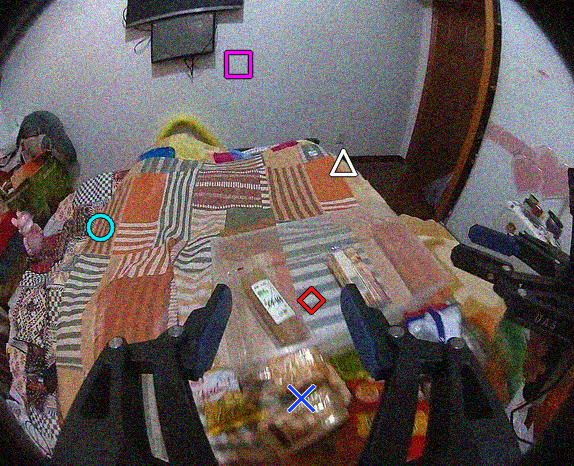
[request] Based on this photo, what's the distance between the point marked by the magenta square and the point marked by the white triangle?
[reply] About 108.8 centimeters, straight-line.
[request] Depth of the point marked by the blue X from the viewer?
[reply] 14.8 centimeters or so.
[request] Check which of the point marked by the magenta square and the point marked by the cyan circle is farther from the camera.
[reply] The point marked by the magenta square is further away.
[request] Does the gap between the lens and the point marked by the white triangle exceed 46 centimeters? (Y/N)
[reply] Y
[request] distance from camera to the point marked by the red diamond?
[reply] 27.9 centimeters from the camera.
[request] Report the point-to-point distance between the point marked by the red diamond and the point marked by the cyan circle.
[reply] Roughly 56.7 centimeters in a straight line.
